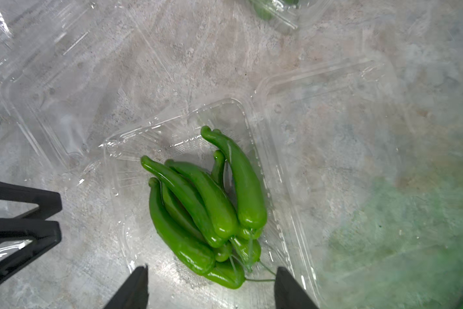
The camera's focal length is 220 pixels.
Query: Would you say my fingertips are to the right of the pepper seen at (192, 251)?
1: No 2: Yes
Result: 2
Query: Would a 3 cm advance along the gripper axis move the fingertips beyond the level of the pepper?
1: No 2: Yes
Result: 1
